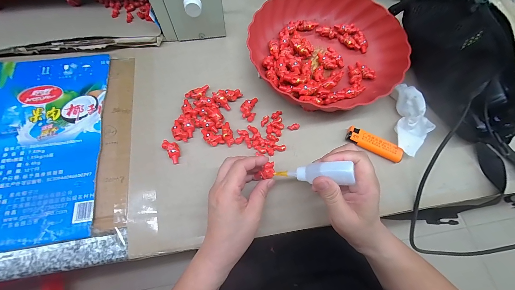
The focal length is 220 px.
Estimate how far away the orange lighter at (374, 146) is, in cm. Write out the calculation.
Edge pixels: (347, 131), (402, 157)
Actual size ≈ 8.9 cm
Size in the image = √((402 − 347)² + (157 − 131)²) = 61 px
Distance = focal length × actual size / size in the image = 220 × 8.9 / 61 = 32.1 cm
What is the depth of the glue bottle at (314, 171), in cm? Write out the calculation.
Edge pixels: (273, 173), (354, 173)
Actual size ≈ 9.1 cm
Size in the image = 354 − 273 = 81 px
Distance = focal length × actual size / size in the image = 220 × 9.1 / 81 = 24.7 cm
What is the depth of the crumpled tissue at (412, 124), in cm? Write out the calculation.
Edge pixels: (398, 84), (414, 156)
Actual size ≈ 10.9 cm
Size in the image = √((414 − 398)² + (156 − 84)²) = 74 px
Distance = focal length × actual size / size in the image = 220 × 10.9 / 74 = 32.4 cm
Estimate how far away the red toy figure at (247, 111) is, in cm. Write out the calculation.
Edge pixels: (254, 97), (249, 122)
Actual size ≈ 3.9 cm
Size in the image = √((254 − 249)² + (122 − 97)²) = 25 px
Distance = focal length × actual size / size in the image = 220 × 3.9 / 25 = 34.3 cm
